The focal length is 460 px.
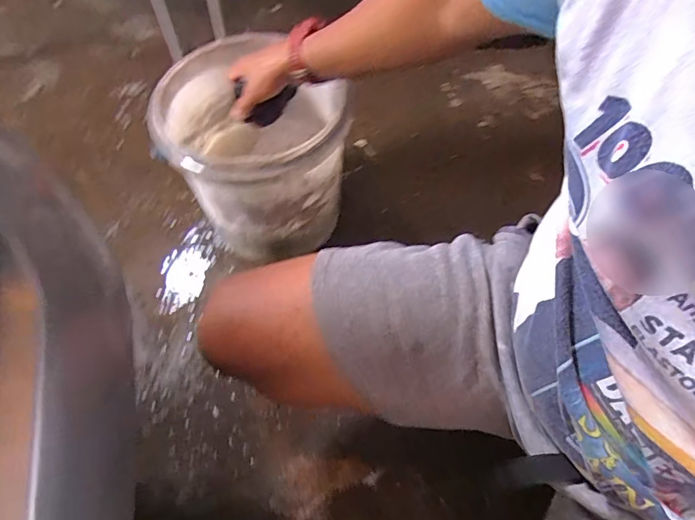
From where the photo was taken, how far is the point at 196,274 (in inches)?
36.36

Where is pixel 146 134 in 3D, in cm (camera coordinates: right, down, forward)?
(-47.4, -29.5, 108.7)

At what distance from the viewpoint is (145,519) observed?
0.685 m

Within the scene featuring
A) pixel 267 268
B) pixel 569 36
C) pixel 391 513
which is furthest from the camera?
pixel 391 513

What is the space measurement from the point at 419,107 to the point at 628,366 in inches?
34.73

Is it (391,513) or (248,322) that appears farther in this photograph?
(391,513)

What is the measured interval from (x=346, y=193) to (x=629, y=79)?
80.6 cm

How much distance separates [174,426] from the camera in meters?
0.747

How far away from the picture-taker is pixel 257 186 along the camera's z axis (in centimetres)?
65.3

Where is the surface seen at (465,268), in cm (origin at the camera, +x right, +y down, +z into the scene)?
(12.8, 0.9, 50.2)

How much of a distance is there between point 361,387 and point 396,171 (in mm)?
663

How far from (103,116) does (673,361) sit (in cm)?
117.7

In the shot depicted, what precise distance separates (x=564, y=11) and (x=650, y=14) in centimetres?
5.5

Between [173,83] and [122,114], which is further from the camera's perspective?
[122,114]

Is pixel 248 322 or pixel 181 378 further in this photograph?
pixel 181 378

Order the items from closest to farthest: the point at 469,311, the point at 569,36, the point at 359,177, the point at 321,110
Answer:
the point at 569,36, the point at 469,311, the point at 321,110, the point at 359,177

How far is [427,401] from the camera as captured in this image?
49.3 cm

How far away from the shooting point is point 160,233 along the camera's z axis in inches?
37.03

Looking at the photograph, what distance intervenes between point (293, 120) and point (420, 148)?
0.310 m

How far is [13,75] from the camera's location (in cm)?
113.0

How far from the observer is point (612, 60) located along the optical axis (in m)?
0.253

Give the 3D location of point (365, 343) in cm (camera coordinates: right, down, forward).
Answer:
(1.9, 8.6, 47.6)

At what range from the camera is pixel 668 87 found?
0.224 m
